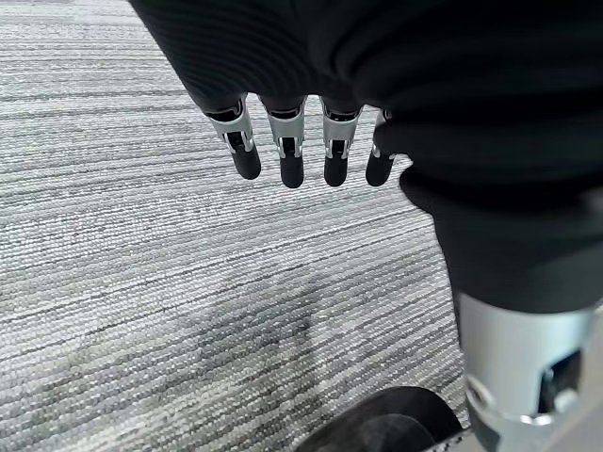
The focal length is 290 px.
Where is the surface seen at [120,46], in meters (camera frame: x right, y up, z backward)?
(-0.261, 0.273, -0.409)

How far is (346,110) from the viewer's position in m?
0.132

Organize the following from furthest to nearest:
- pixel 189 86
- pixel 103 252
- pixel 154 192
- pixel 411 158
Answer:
pixel 154 192
pixel 103 252
pixel 189 86
pixel 411 158

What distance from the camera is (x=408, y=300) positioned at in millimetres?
285

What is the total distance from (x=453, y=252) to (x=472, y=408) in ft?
0.164

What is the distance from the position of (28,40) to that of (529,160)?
22.50 inches

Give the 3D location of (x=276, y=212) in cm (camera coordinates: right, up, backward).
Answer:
(-3.3, 3.2, -30.9)

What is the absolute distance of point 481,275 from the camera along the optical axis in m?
0.062

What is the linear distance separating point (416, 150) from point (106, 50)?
0.508 metres

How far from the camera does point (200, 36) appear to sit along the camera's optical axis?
6.9cm

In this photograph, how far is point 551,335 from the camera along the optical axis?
6.1 centimetres

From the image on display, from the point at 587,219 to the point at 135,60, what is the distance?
0.510m

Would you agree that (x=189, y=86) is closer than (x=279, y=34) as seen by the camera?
No

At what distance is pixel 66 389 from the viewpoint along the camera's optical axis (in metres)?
0.184

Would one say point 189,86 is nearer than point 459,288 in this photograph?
No

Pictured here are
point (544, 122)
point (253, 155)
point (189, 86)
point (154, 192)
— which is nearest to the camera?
point (544, 122)

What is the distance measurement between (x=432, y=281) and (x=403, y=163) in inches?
7.44

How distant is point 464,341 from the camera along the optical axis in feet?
0.249

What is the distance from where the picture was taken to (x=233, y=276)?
25.6cm

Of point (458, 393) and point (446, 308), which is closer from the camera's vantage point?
point (458, 393)

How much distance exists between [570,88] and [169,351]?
9.37 inches

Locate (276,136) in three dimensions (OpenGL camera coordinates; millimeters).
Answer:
(-16, 55, -150)

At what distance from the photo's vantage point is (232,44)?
70 mm
